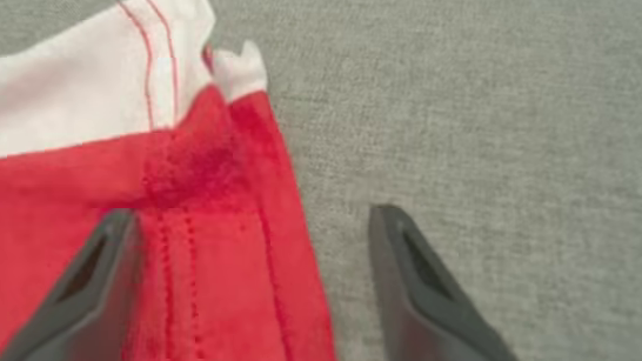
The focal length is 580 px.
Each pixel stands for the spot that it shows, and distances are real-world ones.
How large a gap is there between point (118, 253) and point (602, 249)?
0.294ft

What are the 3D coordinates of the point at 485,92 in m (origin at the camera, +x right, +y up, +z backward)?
(0.040, 0.022, -0.151)

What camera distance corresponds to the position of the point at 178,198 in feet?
0.366

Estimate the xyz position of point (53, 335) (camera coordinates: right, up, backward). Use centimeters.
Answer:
(-3.5, -2.0, -7.2)

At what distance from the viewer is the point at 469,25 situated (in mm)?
173

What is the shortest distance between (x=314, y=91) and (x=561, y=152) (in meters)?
0.058

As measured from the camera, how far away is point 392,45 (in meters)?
0.166

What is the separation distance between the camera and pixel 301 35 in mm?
168

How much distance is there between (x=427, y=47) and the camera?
0.165 meters

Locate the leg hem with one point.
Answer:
[233, 227]

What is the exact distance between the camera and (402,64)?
0.159 metres

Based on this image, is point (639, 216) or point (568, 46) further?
point (568, 46)

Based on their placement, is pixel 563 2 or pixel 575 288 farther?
pixel 563 2

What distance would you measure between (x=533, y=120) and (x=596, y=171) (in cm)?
1.9

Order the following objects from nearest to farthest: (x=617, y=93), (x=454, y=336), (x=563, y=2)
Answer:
(x=454, y=336) < (x=617, y=93) < (x=563, y=2)

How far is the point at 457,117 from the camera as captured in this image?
144 millimetres

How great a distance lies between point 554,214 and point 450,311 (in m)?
0.050

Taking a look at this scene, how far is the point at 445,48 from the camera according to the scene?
0.165 meters
